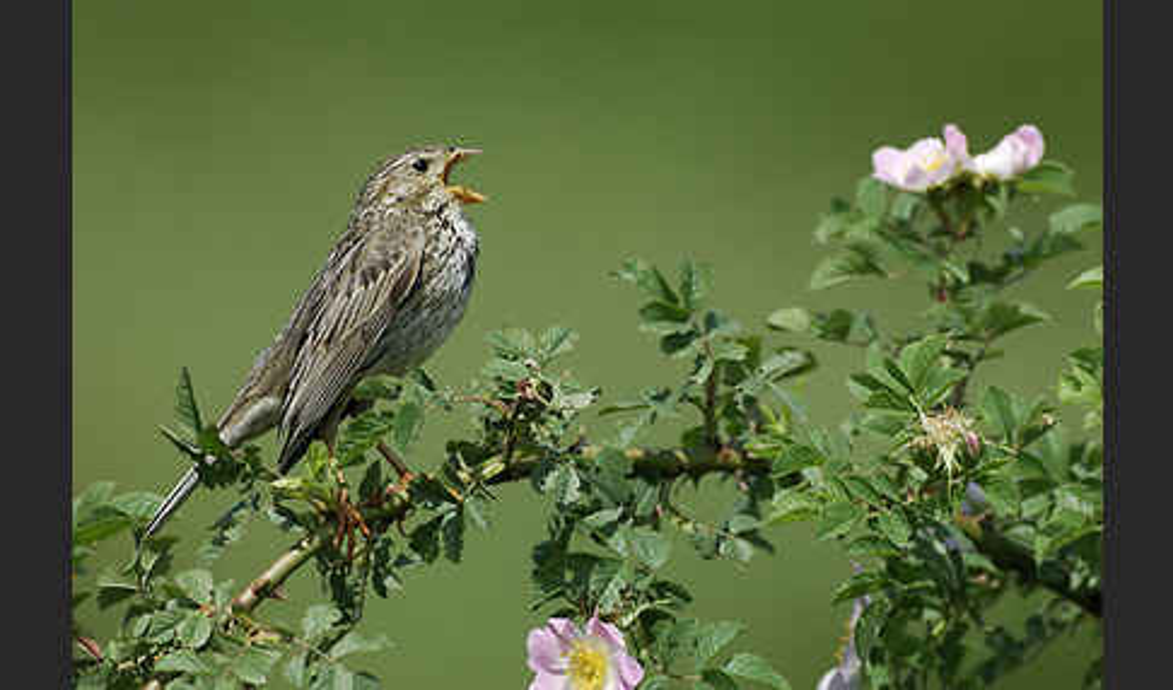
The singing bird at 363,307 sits 811 mm from the camera.
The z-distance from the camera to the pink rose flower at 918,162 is 754 mm.
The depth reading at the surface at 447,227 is 861 mm.
